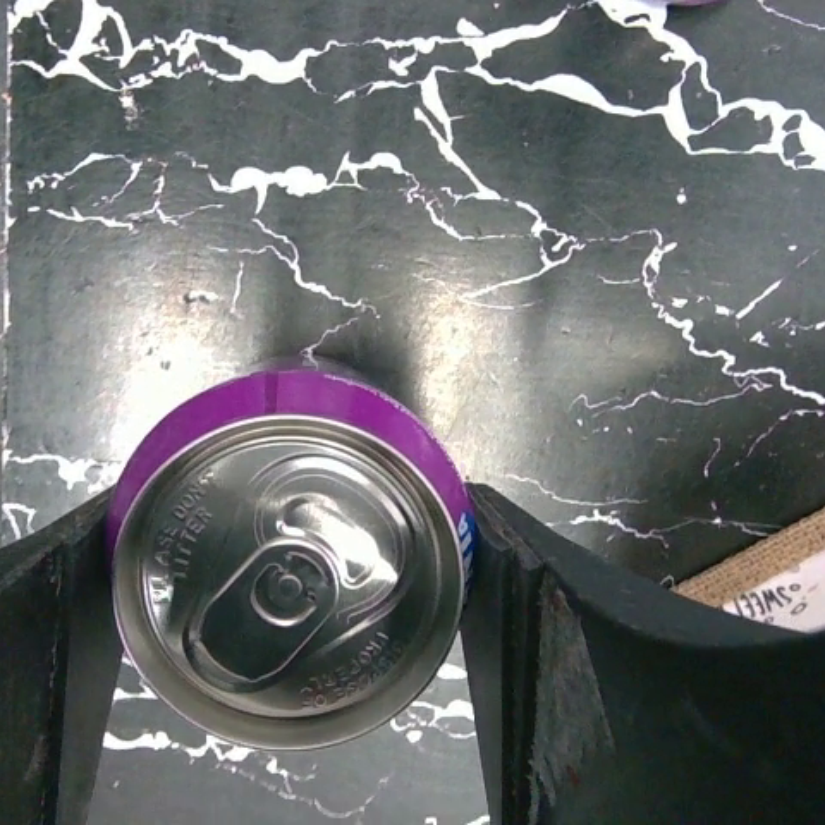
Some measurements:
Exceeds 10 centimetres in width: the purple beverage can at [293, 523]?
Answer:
no
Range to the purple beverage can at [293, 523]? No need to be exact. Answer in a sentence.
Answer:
I'd say 10 centimetres.
